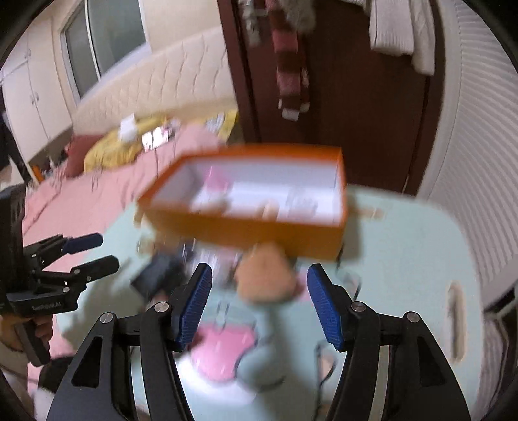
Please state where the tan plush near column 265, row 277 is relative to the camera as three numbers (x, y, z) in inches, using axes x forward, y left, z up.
(6.3, -0.2, -2.0)
